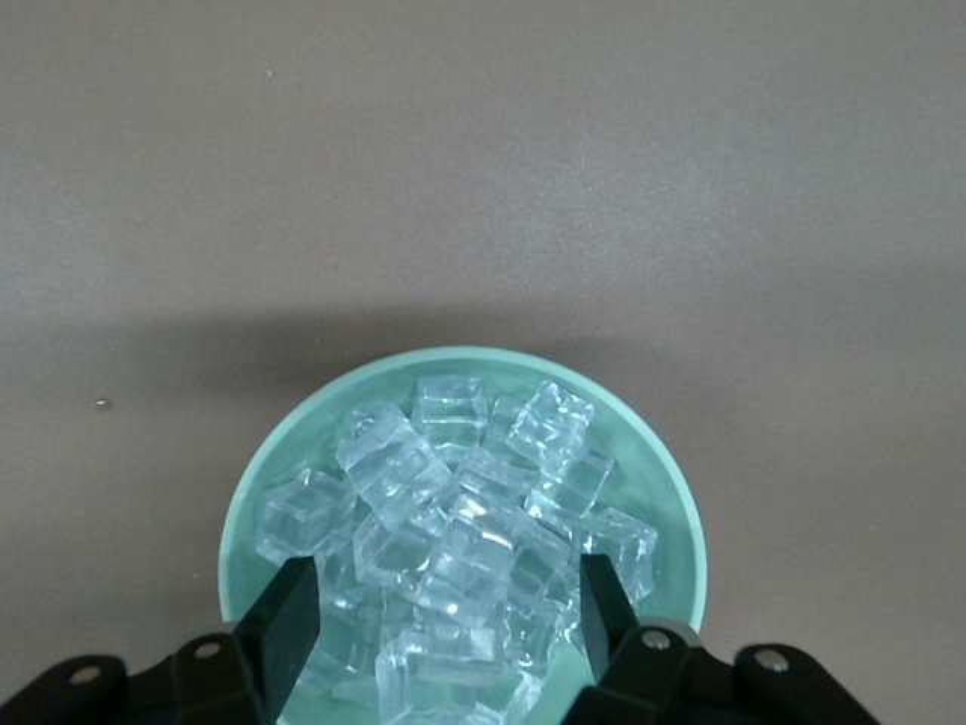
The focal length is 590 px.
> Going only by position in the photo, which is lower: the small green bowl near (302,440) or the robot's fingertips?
the robot's fingertips
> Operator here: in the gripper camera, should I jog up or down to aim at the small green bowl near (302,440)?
up
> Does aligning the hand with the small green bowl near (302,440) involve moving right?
no
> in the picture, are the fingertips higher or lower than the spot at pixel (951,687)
higher
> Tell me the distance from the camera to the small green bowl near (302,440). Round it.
16 cm
